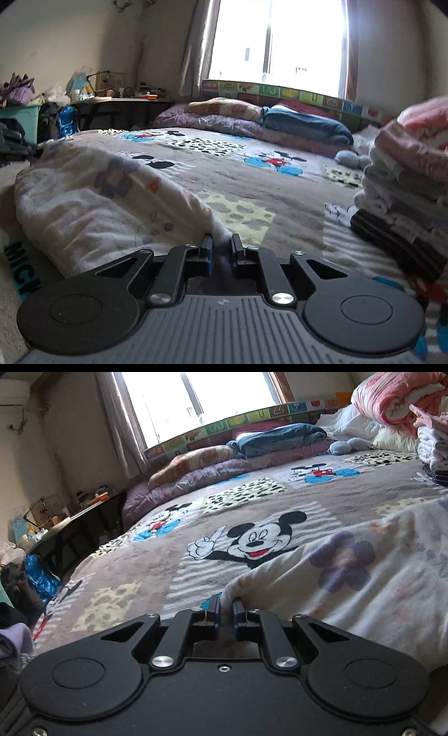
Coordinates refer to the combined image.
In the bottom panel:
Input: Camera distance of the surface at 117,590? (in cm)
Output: 36.1 centimetres from the camera.
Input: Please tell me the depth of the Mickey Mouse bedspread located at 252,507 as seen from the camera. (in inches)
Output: The camera is 19.9 inches from the Mickey Mouse bedspread located at 252,507.
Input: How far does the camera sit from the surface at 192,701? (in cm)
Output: 4.5 centimetres, roughly.
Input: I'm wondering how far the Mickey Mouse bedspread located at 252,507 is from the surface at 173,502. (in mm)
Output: Straight line: 576 millimetres.
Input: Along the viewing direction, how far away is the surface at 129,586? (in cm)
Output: It's about 35.8 centimetres away.
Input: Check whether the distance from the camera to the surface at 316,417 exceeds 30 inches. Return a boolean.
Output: true
